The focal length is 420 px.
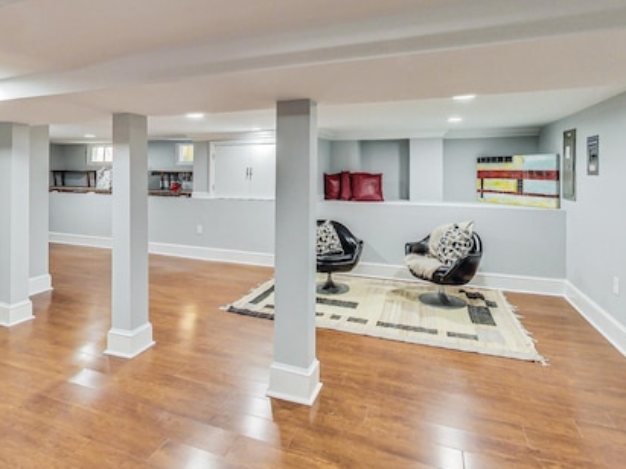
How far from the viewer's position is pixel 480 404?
2.60m

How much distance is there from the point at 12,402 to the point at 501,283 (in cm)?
499

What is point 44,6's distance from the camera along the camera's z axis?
1507mm

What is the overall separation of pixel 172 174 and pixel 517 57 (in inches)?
284

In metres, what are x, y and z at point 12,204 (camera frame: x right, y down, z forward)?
(-2.78, -0.27, 3.61)

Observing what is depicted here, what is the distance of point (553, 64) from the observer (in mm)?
1812

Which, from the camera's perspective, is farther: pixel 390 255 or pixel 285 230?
pixel 390 255

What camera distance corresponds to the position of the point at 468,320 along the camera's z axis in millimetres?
4087

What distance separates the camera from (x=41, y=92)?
2.41 meters

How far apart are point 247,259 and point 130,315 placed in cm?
350

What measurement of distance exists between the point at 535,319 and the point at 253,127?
4.14 meters

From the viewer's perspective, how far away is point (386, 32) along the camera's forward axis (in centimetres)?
168

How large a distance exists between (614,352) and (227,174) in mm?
5666

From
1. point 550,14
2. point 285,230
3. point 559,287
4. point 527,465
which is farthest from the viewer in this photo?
point 559,287

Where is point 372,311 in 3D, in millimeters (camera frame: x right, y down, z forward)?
(583, 784, 4286)

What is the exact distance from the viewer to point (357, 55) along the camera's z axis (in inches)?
68.4

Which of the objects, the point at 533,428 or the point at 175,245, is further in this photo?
the point at 175,245

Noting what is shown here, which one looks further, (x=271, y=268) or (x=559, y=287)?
(x=271, y=268)

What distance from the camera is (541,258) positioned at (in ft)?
16.6

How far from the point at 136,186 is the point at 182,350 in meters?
1.33

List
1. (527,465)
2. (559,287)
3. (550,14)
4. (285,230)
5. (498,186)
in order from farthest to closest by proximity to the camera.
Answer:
(498,186), (559,287), (285,230), (527,465), (550,14)

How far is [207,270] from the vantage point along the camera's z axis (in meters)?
6.01

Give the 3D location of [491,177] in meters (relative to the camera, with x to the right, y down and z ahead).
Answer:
(2.52, -0.82, 6.21)
